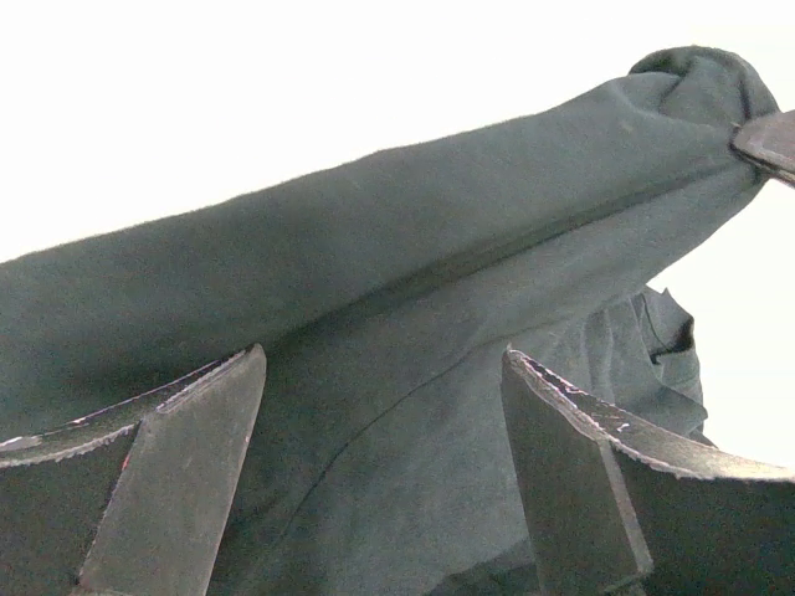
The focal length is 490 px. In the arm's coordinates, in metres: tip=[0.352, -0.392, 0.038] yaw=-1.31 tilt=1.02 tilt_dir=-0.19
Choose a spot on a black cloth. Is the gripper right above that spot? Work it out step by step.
Black cloth: at (385, 273)
Where the gripper would land: (338, 351)
Gap right in the image ≈ 0.011 m
Gap up in the image ≈ 0.027 m
Image right, in the arm's axes = (cos(yaw), sin(yaw)) = (cos(-1.31), sin(-1.31)) = (0.258, -0.966)
Image up, in the arm's axes = (-sin(yaw), cos(yaw)) = (0.966, 0.258)
Move = gap right × image right + gap up × image up = 0.011 × (0.258, -0.966) + 0.027 × (0.966, 0.258) = (0.029, -0.004) m
Target = tip + move = (0.352, -0.392) + (0.029, -0.004) = (0.381, -0.396) m
Distance to move = √(0.029² + (-0.004)²) = 0.029 m
Lined up (within 0.02 m)? 0.029 ≥ 0.02, so no
